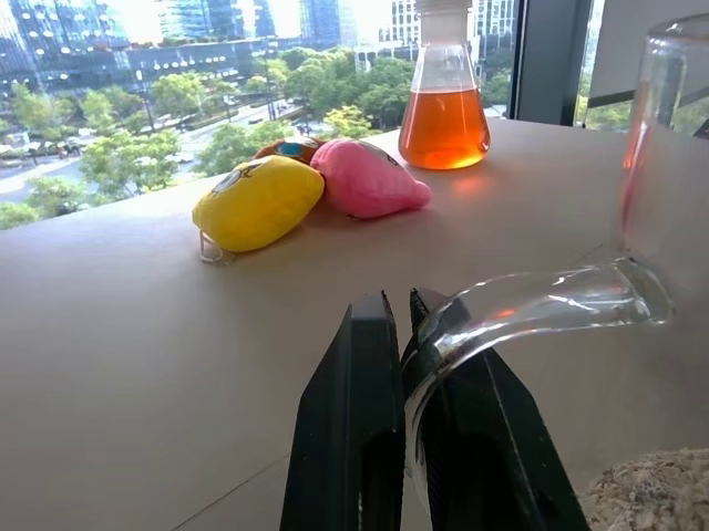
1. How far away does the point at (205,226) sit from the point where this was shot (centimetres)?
That's 31.2 cm.
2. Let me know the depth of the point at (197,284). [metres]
Depth: 0.289 m.
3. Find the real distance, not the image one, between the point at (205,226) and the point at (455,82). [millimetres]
It comes to 289 mm.
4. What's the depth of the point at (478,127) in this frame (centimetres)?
About 46.6 cm.
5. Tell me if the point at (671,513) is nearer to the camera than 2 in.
No.
